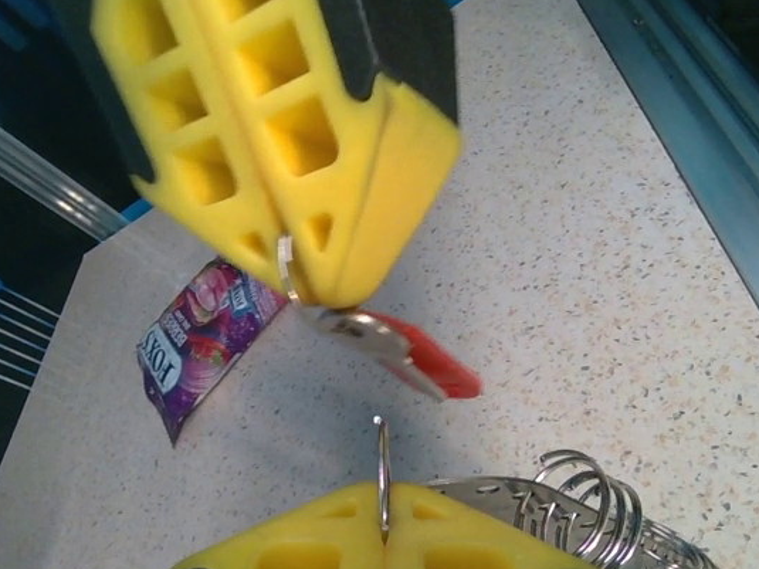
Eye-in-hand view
**how far is the purple snack packet at (x=219, y=314) away from the gripper tips
A. 376 mm B. 202 mm C. 702 mm**
A. 376 mm

